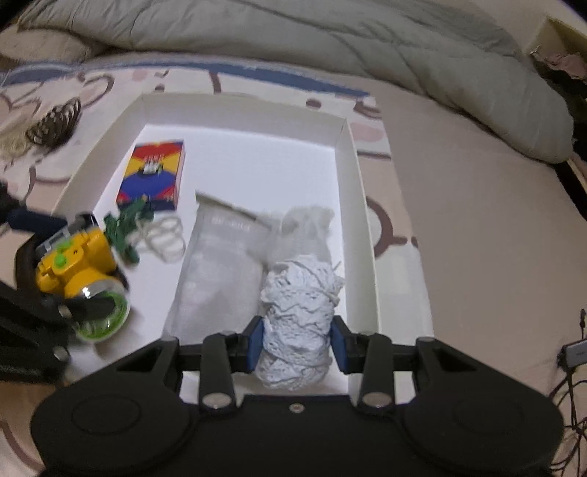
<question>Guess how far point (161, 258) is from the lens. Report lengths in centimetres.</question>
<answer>21.3 centimetres from the camera.</answer>
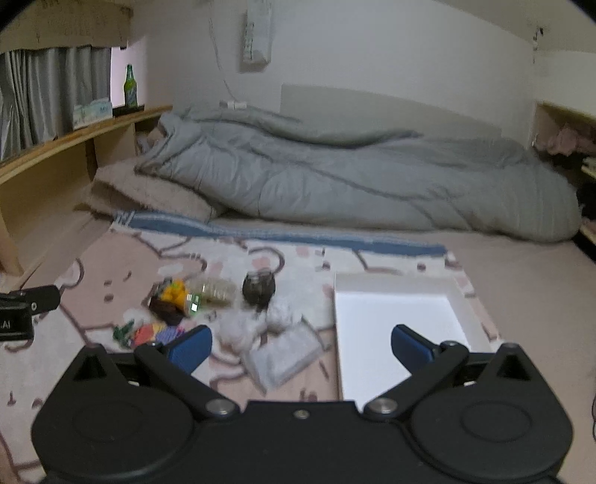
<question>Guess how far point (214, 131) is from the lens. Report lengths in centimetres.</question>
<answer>87.6 centimetres from the camera.</answer>
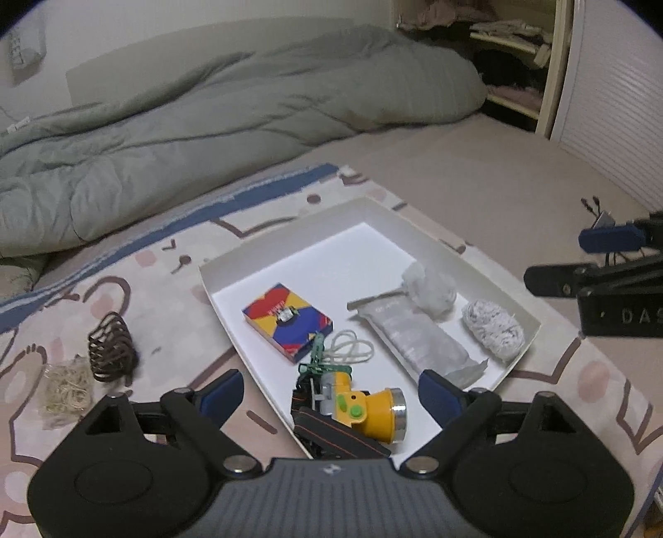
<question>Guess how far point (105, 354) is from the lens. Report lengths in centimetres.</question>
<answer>27.8 centimetres from the camera.</answer>
